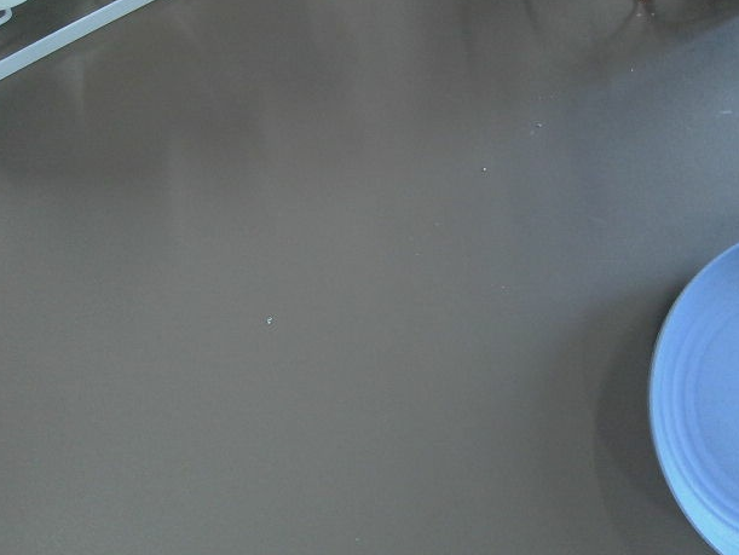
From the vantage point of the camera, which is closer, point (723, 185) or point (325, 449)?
point (325, 449)

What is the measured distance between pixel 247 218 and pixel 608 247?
23.6cm

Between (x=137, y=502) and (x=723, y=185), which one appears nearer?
(x=137, y=502)

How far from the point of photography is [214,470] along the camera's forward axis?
13.50 inches

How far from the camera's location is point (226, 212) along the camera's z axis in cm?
35.9

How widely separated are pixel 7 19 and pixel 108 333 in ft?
0.70

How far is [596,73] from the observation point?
0.38 meters

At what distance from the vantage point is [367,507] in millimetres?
345

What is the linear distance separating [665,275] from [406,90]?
0.21 meters

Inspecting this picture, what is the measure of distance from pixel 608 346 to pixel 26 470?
1.209 ft

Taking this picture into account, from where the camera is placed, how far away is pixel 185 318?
0.35 metres

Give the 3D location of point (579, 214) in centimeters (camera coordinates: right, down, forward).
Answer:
(13.9, -4.1, 36.9)

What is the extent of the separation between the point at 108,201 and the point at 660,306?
362mm

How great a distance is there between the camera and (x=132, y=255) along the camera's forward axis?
0.35m

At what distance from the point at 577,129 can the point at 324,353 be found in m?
0.22

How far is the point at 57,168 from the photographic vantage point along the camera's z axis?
357 millimetres

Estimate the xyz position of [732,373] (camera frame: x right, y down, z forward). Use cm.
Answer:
(23.5, 6.2, 36.1)

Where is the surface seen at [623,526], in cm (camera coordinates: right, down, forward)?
(16.0, 15.7, 35.1)

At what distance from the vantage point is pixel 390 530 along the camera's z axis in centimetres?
34.4

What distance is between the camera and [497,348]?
1.175 ft
